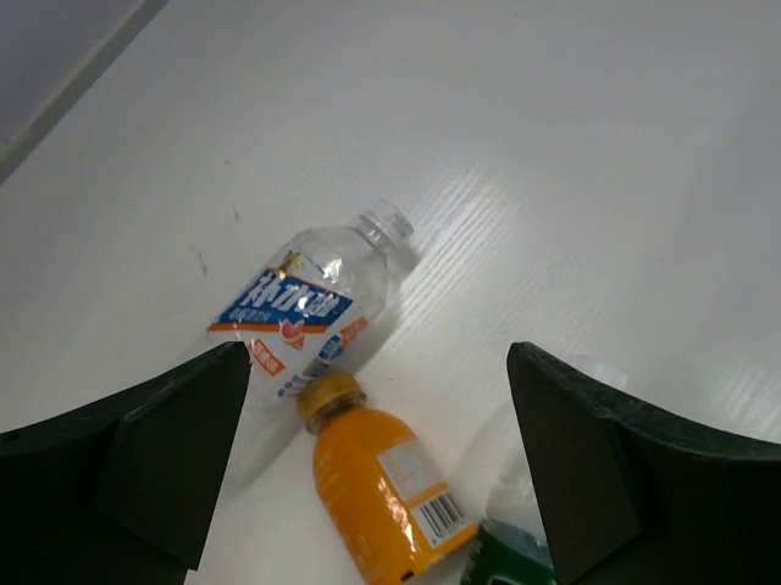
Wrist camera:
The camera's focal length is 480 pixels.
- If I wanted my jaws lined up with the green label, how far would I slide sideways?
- Right: 5.5 centimeters.
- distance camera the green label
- Approximately 22.8 centimeters.
